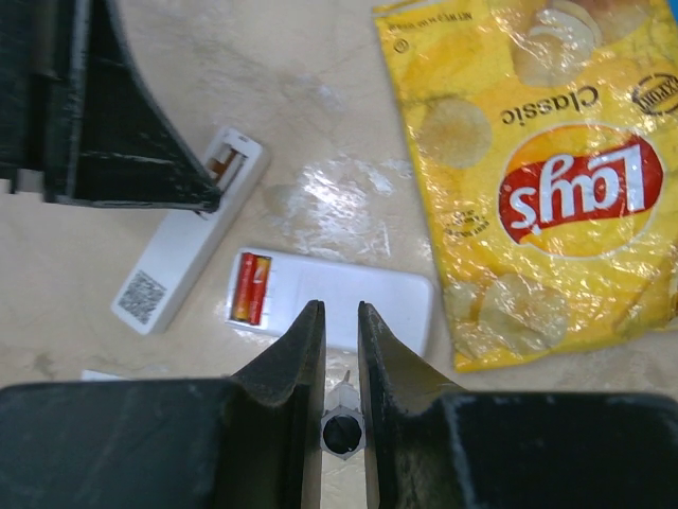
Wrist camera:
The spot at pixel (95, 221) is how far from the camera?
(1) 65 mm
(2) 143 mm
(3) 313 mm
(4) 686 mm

(3) 313 mm

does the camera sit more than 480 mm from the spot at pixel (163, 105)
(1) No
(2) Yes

(1) No

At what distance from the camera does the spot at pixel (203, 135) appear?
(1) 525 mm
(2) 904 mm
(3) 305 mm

(3) 305 mm

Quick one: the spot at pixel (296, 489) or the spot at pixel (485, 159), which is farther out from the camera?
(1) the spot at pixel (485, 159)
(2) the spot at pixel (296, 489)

(1) the spot at pixel (485, 159)

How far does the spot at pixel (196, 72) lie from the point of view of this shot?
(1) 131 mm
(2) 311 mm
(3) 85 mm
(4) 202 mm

(2) 311 mm

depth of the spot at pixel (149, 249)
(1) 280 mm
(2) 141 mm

(1) 280 mm

